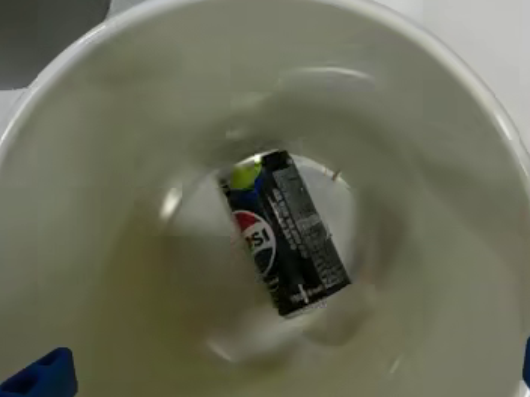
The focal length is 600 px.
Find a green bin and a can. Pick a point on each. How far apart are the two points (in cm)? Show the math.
Green bin: pixel (437, 81), depth ~ 23.0 cm
Can: pixel (283, 233), depth ~ 37.7 cm
Difference in the image plane ~ 9.3 cm
Depth difference = 37.7 - 23.0 = 14.7 cm
Distance = sqrt(difference in the image plane**2 + depth difference**2) = sqrt(9.3**2 + 14.7**2) = 17.4 cm
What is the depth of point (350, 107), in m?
0.310
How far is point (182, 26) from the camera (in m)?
0.234
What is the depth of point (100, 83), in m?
0.236
